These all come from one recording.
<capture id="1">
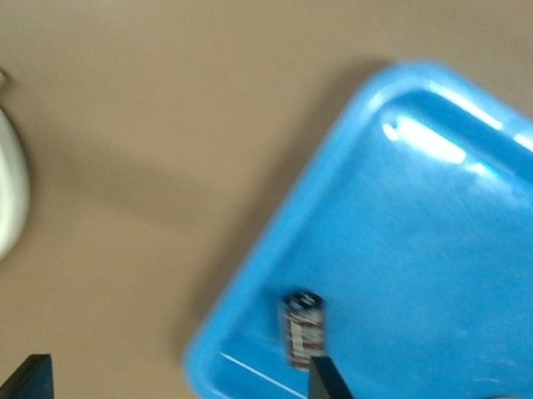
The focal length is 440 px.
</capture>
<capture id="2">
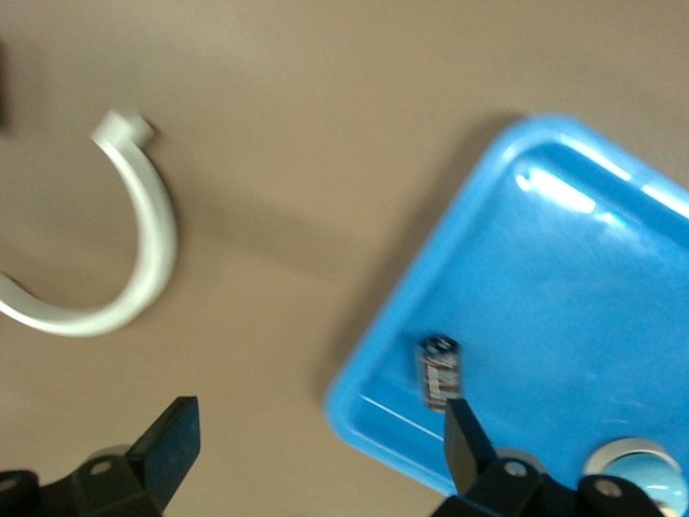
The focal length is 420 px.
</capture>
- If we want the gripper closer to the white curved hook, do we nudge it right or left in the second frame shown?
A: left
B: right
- A
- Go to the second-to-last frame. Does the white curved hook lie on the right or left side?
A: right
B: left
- B
